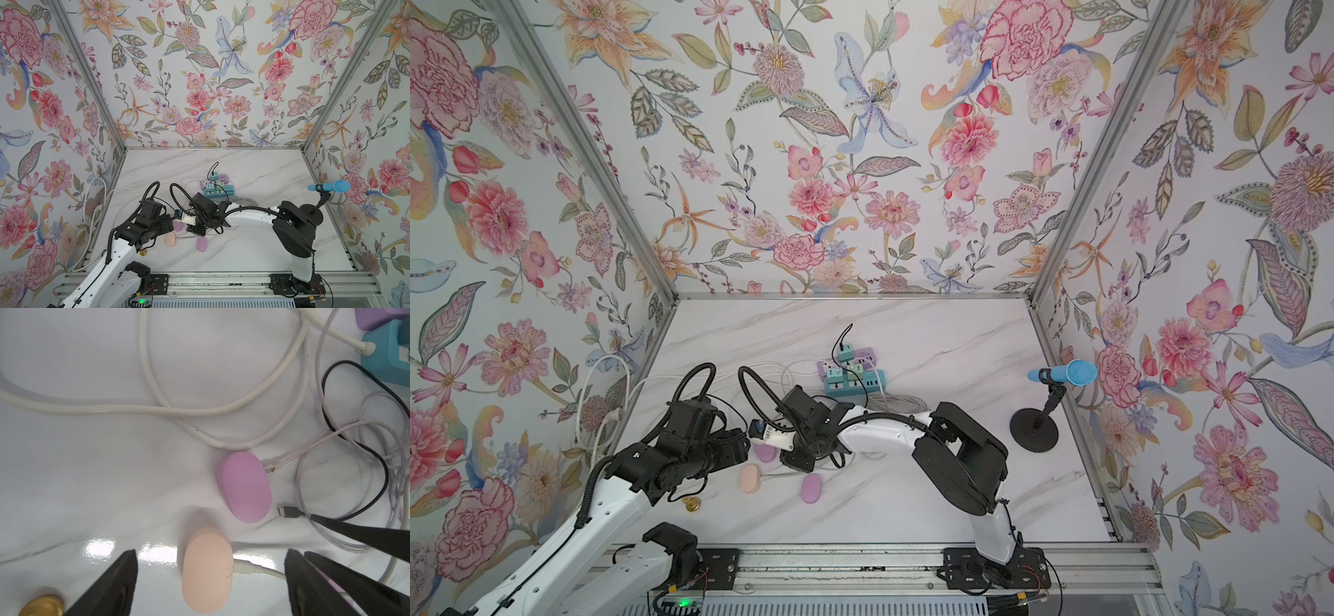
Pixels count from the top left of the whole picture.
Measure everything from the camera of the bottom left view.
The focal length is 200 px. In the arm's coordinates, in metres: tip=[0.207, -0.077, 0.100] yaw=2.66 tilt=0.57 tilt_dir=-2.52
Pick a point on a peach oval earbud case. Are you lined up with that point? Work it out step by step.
Peach oval earbud case: pixel (206, 572)
Where the gripper would land: (184, 512)
Offset right in the picture ≈ 0.012 m
Offset up in the picture ≈ -0.039 m
Picture right, in the arm's axes = (cos(yaw), sin(yaw)) = (cos(2.66), sin(2.66)) = (-0.886, 0.463)
Picture up, in the arm's axes = (-sin(yaw), cos(yaw)) = (-0.463, -0.886)
Move = offset right * picture right + offset up * picture up = 0.012 * (-0.886, 0.463) + (-0.039) * (-0.463, -0.886) = (0.007, 0.040) m
Goal = tip + move = (0.207, -0.077) + (0.007, 0.040) = (0.214, -0.037) m
Distance to move = sqrt(0.007^2 + 0.040^2) = 0.041 m
Lined up (within 0.02 m)? 0.041 >= 0.02, so no
